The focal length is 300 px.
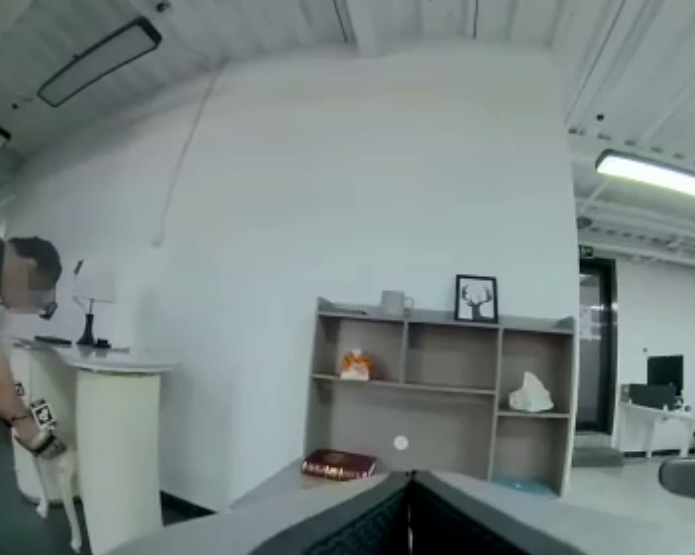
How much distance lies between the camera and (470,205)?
1147 millimetres

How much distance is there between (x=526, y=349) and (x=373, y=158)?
103.6cm

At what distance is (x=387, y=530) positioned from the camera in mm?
78

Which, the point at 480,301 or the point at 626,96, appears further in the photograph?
the point at 626,96

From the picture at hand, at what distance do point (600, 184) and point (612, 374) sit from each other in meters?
2.38

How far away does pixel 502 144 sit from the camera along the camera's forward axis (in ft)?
3.92

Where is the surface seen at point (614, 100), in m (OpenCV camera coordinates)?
(1.706, -1.325, 1.441)

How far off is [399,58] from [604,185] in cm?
205.3

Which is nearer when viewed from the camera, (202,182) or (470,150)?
(470,150)

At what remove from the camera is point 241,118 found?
5.513 feet

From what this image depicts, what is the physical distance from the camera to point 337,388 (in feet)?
3.54

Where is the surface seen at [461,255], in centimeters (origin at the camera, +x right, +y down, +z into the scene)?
(42.7, -9.3, 109.8)

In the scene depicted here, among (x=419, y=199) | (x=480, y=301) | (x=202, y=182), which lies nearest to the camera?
(x=480, y=301)

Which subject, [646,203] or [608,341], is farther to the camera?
[608,341]

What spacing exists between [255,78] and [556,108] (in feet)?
5.64

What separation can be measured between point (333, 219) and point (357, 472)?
97.7 cm

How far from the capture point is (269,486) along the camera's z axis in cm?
81.5

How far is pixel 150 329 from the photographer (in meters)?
1.44

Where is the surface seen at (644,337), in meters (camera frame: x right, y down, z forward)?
(3.735, 0.639, 2.610)

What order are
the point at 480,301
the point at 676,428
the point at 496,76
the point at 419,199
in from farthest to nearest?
the point at 676,428 → the point at 496,76 → the point at 419,199 → the point at 480,301

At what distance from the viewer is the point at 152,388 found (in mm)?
975

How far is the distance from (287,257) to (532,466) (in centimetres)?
127.3

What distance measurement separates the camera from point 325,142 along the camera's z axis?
1444mm
